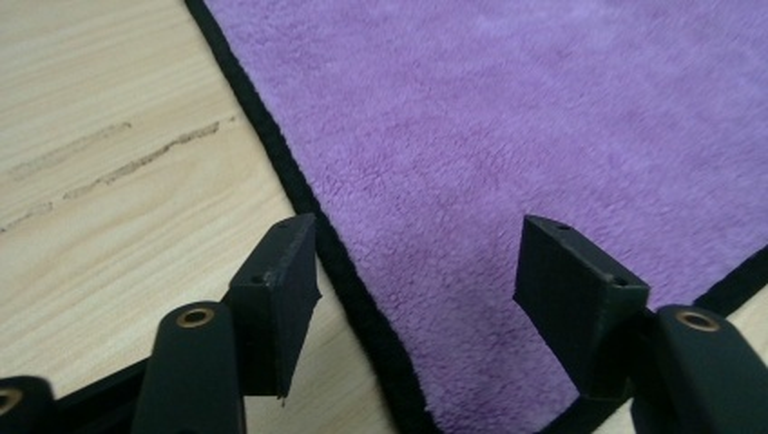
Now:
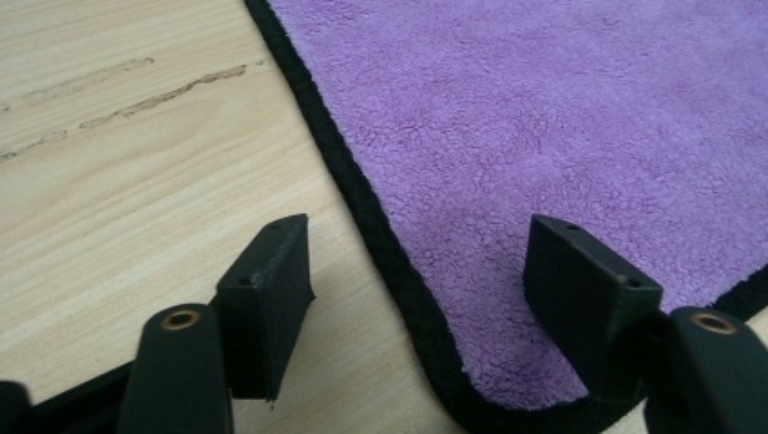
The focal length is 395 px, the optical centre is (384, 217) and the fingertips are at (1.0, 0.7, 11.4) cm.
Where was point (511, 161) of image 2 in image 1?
[470, 200]
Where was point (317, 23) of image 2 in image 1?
[284, 76]
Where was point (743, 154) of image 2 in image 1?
[690, 180]
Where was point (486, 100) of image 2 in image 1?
[445, 140]
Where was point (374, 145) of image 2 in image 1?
[340, 194]
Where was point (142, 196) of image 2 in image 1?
[126, 261]
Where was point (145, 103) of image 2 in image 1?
[125, 169]
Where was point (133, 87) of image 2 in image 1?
[112, 153]
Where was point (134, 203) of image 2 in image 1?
[119, 269]
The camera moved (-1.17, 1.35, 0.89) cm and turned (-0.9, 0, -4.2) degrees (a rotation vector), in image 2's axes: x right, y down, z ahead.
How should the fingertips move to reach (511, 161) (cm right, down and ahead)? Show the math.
In image 1: (470, 200)
Lens distortion: small
Corrected for the turn = (470, 200) rotated by (0.9, 0, 4.2) degrees = (471, 200)
Parallax in x = 471 - 511 = -40 px
Pixels from centre = 471 - 384 = 87 px
Depth = (focal length × move right - pixels from centre × move ahead) / parallax = (395 × (-1.17) - 87 × 0.89) / (-40) = (-462.15 - 77.43) / (-40) = -539.58 / (-40) = 13.5 cm
Right of the camera = (x - centre x) × depth / focal length = (511 - 384) × 13.5 / 395 = 4.3 cm
Down from the camera = (y - centre y) × depth / focal length = (161 - 217) × 13.5 / 395 = -1.9 cm
From the fingertips = (right, down, depth) - fingertips = (4.3, -1.9, 13.5) - (1.0, 0.7, 11.4) = (3.3, -2.6, 2.1) cm
Between the fingers? no
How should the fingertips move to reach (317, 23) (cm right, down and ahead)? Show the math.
In image 1: (284, 76)
Lens distortion: small
Corrected for the turn = (284, 76) rotated by (0.9, 0, 4.2) degrees = (294, 62)
Parallax in y = 62 - 23 = 39 px
Pixels from centre = 62 - 217 = -155 px
Depth = (focal length × move down - pixels from centre × move ahead) / parallax = (395 × 1.35 - (-155) × 0.89) / 39 = (533.25 - (-137.95)) / 39 = 671.2 / 39 = 17.2 cm
Right of the camera = (x - centre x) × depth / focal length = (317 - 384) × 17.2 / 395 = -2.9 cm
Down from the camera = (y - centre y) × depth / focal length = (23 - 217) × 17.2 / 395 = -8.4 cm
From the fingertips = (right, down, depth) - fingertips = (-2.9, -8.4, 17.2) - (1.0, 0.7, 11.4) = (-3.9, -9.1, 5.8) cm
Between the fingers? no
